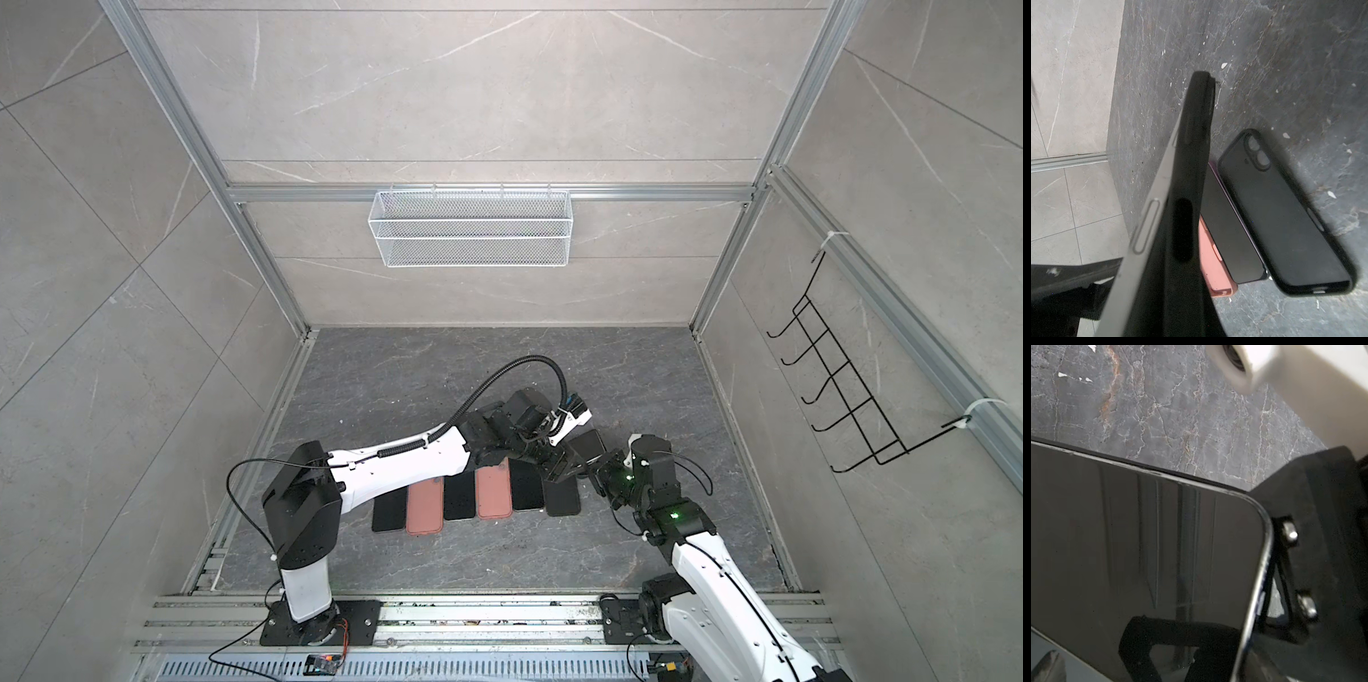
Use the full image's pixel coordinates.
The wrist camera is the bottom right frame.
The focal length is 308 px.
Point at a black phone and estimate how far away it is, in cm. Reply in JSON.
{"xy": [1095, 558], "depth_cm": 11.8}
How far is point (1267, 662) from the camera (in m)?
0.081
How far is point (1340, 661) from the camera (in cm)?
8.7
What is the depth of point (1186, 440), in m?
0.319
